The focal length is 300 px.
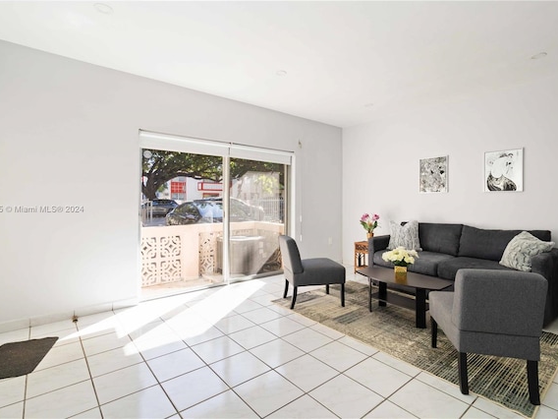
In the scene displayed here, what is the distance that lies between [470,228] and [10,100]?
5.70m

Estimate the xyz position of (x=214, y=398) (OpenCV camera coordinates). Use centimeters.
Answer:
(-43, 125, 199)

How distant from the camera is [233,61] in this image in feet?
10.9

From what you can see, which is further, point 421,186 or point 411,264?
point 421,186

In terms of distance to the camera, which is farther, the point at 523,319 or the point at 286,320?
the point at 286,320

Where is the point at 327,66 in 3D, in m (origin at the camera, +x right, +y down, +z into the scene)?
(0.55, -1.62, 3.44)

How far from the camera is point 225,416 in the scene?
1.82 meters

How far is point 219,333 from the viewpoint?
2.95 meters

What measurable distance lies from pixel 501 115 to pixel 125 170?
497 centimetres

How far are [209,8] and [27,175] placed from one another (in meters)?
2.46

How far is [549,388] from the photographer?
2.14 meters

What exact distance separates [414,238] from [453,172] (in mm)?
1157

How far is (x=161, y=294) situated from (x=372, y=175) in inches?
163

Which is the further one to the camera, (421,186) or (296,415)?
(421,186)

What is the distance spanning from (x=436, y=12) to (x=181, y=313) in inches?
151

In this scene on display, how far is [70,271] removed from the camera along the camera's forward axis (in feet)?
10.7

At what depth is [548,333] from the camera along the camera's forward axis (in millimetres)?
3017

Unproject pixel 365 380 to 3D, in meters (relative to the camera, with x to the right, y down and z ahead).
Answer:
(0.63, 1.24, 2.21)

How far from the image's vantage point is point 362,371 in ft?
7.61

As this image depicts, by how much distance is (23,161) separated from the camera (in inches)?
119

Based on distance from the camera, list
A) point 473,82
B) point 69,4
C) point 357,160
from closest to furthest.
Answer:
point 69,4 → point 473,82 → point 357,160

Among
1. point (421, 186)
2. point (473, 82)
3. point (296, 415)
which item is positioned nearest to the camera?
point (296, 415)

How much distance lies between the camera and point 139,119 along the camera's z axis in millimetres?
3723
